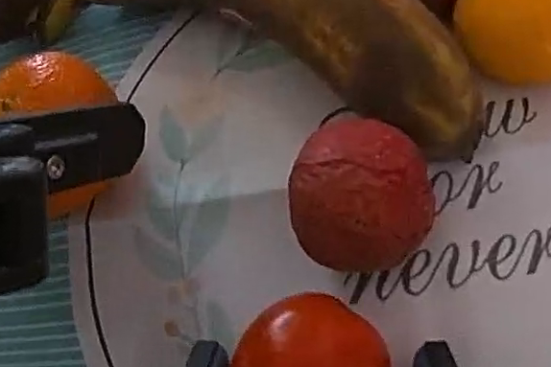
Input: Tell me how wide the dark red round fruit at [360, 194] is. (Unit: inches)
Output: The real width of the dark red round fruit at [360, 194] is roughly 1.2 inches.
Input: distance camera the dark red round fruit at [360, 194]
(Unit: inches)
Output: From where the picture was taken, the dark red round fruit at [360, 194] is about 4.6 inches away.
